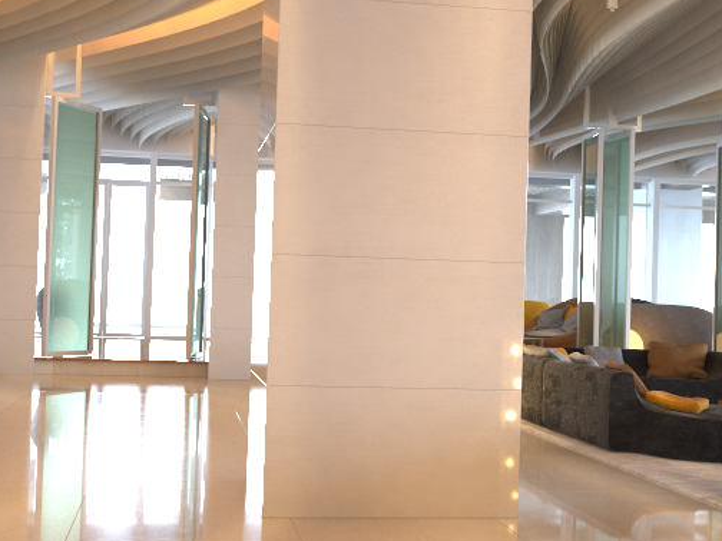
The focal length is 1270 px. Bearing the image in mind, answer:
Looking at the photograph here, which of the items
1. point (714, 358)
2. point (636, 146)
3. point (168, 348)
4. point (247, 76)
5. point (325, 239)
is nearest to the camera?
point (325, 239)

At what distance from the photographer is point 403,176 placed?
20.2 feet

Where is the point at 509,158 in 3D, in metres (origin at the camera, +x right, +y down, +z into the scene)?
(0.73, -0.55, 6.23)

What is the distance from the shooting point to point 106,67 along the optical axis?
53.1ft

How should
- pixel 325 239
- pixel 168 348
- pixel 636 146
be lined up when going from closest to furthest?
pixel 325 239 → pixel 168 348 → pixel 636 146

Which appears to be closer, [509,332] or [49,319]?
[509,332]

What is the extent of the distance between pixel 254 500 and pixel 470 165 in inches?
80.3

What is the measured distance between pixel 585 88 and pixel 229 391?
6521 millimetres

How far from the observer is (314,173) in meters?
6.09

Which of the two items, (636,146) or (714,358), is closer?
(714,358)

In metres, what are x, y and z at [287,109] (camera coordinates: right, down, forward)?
(-0.35, -0.77, 6.08)

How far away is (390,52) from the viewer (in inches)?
242

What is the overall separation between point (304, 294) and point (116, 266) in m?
17.3

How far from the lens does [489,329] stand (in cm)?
620

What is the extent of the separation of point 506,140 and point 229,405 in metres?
6.35

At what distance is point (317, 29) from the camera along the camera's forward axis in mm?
6106

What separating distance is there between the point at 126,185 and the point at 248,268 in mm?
8024

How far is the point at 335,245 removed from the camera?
20.0 ft

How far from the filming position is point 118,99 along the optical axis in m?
17.2

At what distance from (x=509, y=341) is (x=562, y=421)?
395cm

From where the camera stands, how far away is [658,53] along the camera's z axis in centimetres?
1448

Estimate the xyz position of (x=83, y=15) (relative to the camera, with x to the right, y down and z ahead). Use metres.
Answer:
(-2.70, -2.50, 12.46)

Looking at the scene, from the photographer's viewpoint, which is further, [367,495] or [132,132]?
[132,132]
